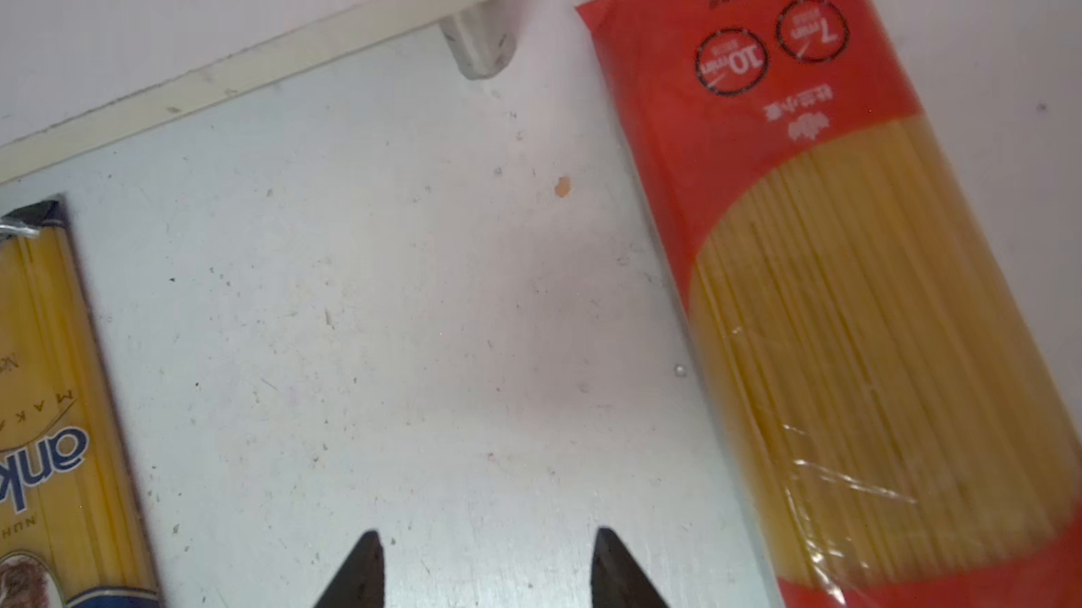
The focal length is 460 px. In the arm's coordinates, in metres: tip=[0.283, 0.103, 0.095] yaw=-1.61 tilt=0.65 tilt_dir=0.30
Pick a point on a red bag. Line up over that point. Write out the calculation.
Red bag: pixel (848, 309)
Where the gripper would land: (529, 465)
Error right in the picture ≈ 0.096 m
Error up in the picture ≈ 0.050 m
Picture right, in the arm's axes = (cos(yaw), sin(yaw)) = (cos(-1.61), sin(-1.61)) = (-0.039, -0.999)
Picture up, in the arm's axes = (-sin(yaw), cos(yaw)) = (0.999, -0.039)
Move = error right × picture right + error up × picture up = 0.096 × (-0.039, -0.999) + 0.050 × (0.999, -0.039) = (0.046, -0.098) m
Target = tip + move = (0.283, 0.103) + (0.046, -0.098) = (0.329, 0.005) m
Length of the move = √(0.046² + (-0.098)²) = 0.108 m
Lined up to begin with (within 0.02 m)? 0.108 ≥ 0.02, so no
